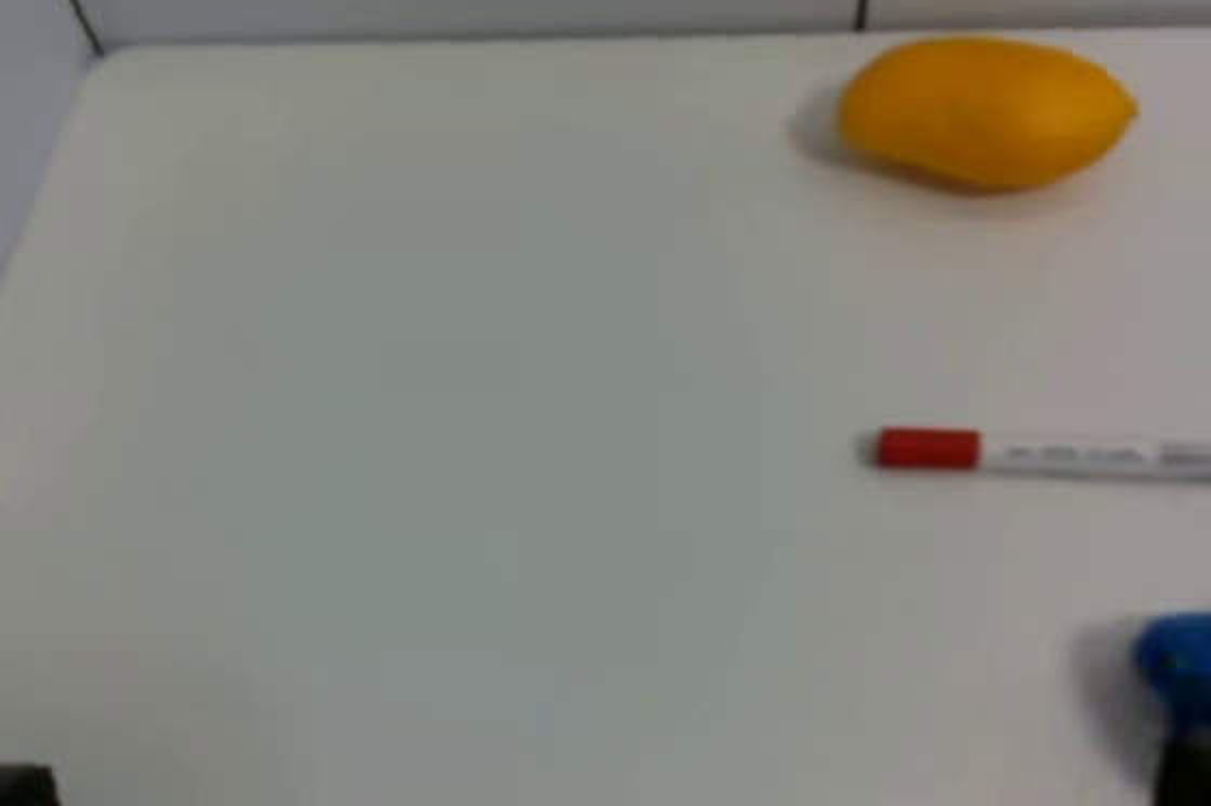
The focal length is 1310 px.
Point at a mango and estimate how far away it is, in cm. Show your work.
Position in the image: (987, 109)
Opposite edges: (986, 37), (986, 193)
Size in the image = 193 - 37 = 156 px
Actual size: about 6.7 cm
Distance from the camera = focal length * actual size / size in the image = 1310 * 6.7 / 156 = 56.3 cm
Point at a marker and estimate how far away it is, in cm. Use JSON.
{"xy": [1039, 450], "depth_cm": 51.1}
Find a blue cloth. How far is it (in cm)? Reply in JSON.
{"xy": [1179, 657], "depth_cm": 44.8}
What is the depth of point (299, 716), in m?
0.47
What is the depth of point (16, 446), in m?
0.55
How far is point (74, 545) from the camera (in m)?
0.52
